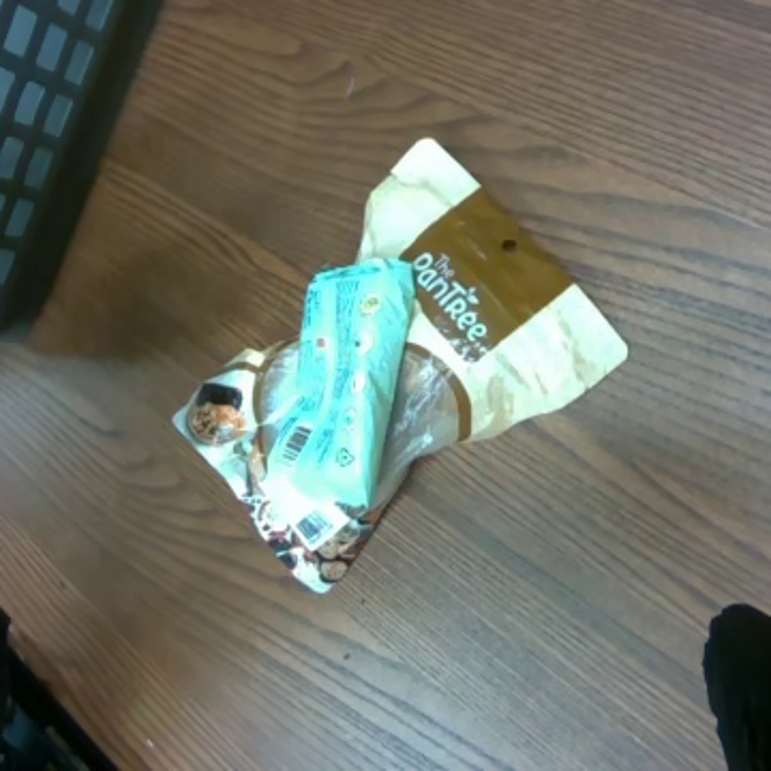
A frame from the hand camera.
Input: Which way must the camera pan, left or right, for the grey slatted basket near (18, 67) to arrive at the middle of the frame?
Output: left
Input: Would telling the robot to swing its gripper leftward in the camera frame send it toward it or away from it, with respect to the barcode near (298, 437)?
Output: toward it
